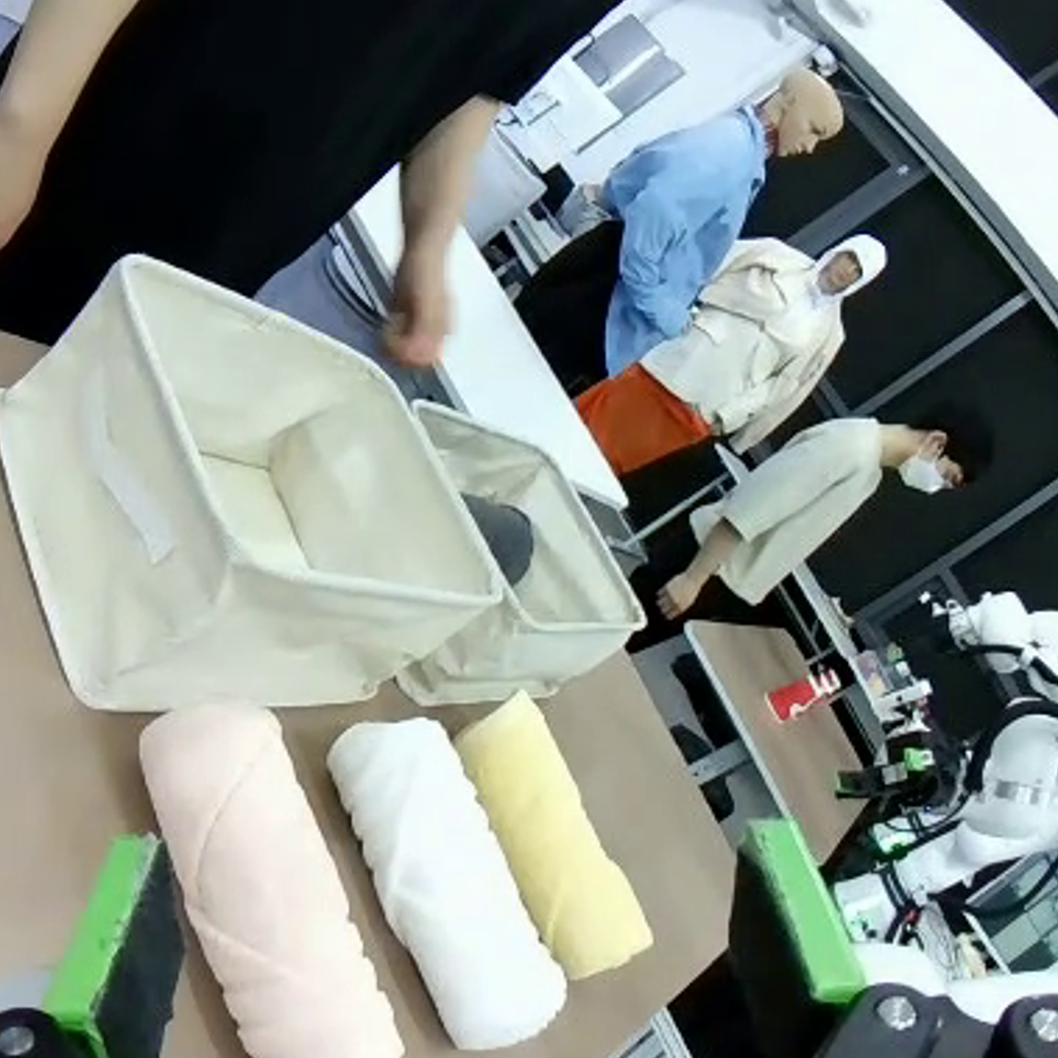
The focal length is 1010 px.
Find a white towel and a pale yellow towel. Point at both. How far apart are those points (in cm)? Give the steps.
White towel: at (453, 905), depth ≈ 57.1 cm
Pale yellow towel: at (584, 905), depth ≈ 69.5 cm
Gap across the image ≈ 10.5 cm
Depth gap = 69.5 - 57.1 = 12.4 cm
Straight-line distance = √(gap across the image² + depth gap²) = √(10.5² + 12.4²) = 16.2 cm
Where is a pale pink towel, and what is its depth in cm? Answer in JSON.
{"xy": [255, 866], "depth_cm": 46.0}
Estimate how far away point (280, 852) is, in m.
0.468
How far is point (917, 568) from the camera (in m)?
4.055
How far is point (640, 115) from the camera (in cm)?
374.5
